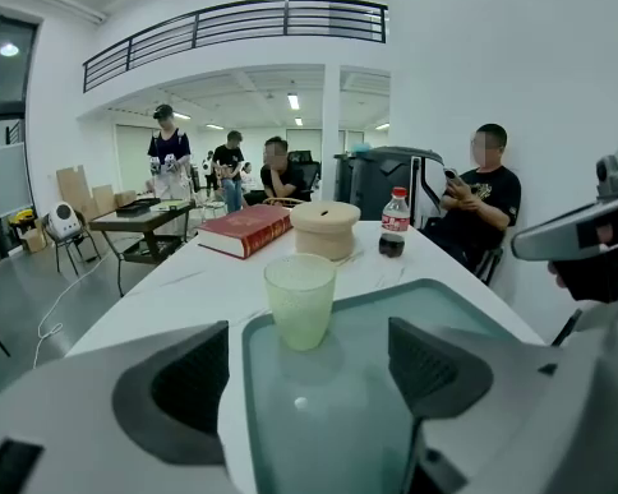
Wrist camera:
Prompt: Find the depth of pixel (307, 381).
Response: Pixel (307, 381) sits about 0.19 metres away.

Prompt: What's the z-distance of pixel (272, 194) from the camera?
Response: Somewhere near 1.83 metres.

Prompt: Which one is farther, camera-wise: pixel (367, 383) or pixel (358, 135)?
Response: Farther: pixel (358, 135)

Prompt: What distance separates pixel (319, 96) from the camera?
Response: Roughly 3.61 metres.

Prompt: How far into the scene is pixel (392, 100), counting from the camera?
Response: The camera is 2.12 metres from pixel (392, 100).

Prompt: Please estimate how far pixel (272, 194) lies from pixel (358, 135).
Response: Straight line: 4.36 metres.

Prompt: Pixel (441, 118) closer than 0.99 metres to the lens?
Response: no

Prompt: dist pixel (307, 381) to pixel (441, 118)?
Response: It's about 2.03 metres.

